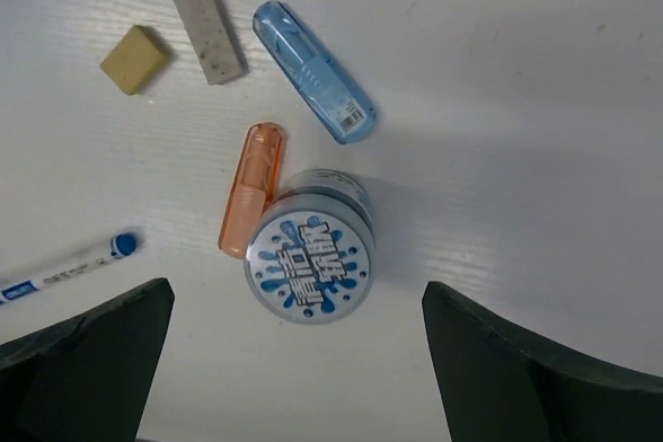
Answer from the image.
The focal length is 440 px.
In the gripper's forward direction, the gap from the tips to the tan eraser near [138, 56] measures 5.9in.
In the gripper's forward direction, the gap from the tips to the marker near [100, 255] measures 3.7in.
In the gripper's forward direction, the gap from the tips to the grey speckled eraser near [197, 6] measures 6.5in.
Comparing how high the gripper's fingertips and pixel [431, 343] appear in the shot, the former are higher.
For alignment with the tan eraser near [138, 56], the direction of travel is left.
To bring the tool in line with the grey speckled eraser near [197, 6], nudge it left.
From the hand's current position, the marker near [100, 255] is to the left.
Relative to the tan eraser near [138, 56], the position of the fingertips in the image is lower.
